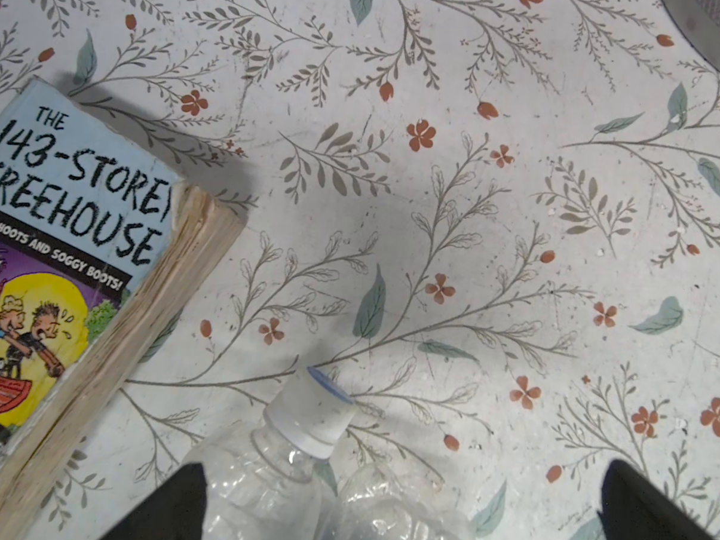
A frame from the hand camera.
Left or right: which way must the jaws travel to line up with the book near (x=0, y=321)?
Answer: Left
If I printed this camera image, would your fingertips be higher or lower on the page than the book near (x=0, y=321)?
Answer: Lower
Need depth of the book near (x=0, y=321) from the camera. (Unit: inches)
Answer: 7.0 inches
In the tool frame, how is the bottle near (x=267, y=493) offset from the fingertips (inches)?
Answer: Left 1.9 inches, down 1.9 inches and forward 1.3 inches
